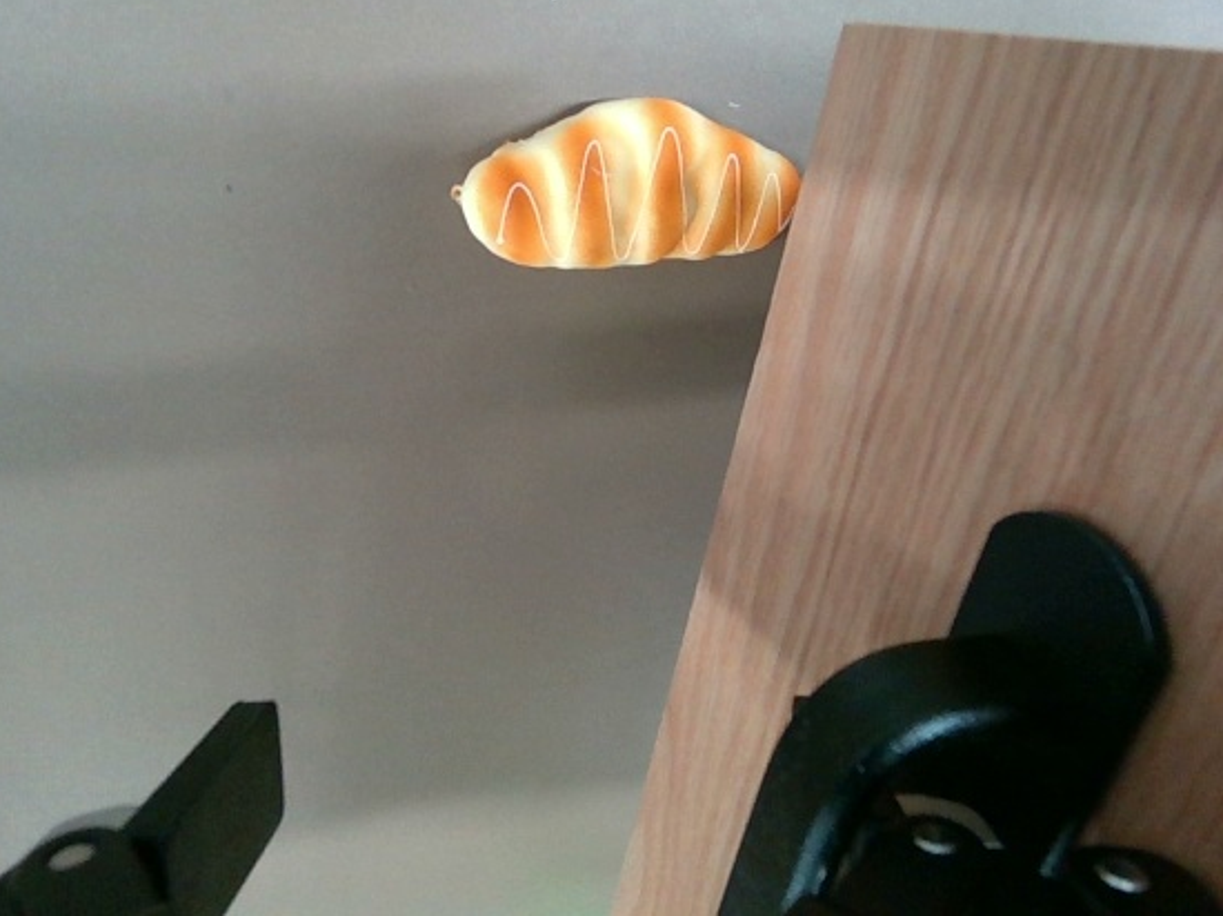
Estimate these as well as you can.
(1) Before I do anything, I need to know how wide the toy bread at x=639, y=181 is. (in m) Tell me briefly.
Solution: Something like 0.059m.
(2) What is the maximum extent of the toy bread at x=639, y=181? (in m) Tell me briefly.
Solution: around 0.133m
